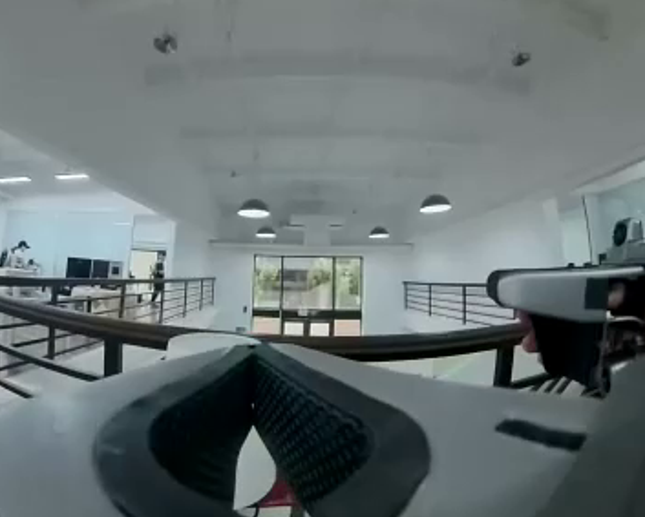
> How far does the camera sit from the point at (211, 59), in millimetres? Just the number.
2607
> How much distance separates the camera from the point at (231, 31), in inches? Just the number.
88.4
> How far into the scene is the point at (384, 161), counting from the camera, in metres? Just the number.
5.594
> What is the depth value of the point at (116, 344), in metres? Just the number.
0.816
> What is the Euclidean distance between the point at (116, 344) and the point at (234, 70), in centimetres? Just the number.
346.0
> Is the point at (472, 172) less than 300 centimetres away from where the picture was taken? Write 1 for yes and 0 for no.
0
